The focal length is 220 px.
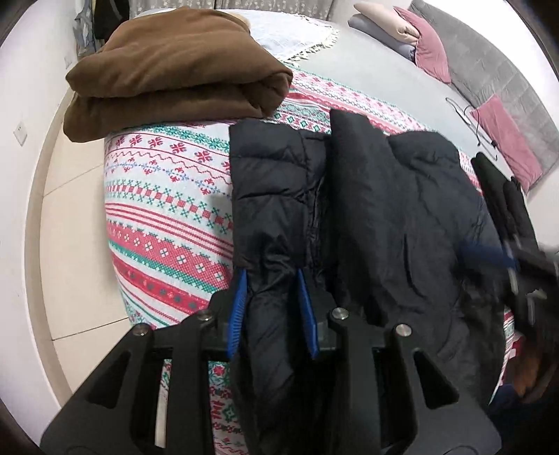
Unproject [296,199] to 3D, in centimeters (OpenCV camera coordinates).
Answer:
(1.4, -1.6, 12.5)

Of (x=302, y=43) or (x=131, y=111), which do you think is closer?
(x=131, y=111)

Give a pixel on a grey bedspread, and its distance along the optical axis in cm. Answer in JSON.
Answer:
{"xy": [384, 84], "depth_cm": 48.2}

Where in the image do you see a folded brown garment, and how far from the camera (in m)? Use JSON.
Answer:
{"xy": [175, 67], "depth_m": 0.170}

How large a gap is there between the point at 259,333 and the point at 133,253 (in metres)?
0.128

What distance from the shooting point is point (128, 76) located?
15.0cm

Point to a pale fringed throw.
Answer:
(297, 39)

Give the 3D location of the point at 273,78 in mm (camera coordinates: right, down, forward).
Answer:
(2, -184, 223)

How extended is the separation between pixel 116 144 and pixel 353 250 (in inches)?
11.17

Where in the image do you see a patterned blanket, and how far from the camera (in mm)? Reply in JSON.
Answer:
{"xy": [164, 224], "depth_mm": 163}

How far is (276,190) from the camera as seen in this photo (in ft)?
0.395

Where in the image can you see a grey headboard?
[489, 67]

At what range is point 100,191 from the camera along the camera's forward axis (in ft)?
1.982

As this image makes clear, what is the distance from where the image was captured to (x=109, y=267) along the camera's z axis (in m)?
0.516

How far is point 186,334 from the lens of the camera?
0.213 ft

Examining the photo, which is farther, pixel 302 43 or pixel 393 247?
pixel 302 43

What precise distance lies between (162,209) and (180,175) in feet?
0.128

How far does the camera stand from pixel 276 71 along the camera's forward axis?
8.53 inches

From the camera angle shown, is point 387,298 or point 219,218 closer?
point 387,298

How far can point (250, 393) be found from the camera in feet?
0.288

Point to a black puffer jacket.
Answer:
(402, 224)

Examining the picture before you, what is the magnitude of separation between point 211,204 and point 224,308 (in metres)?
0.117

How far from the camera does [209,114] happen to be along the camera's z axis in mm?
226
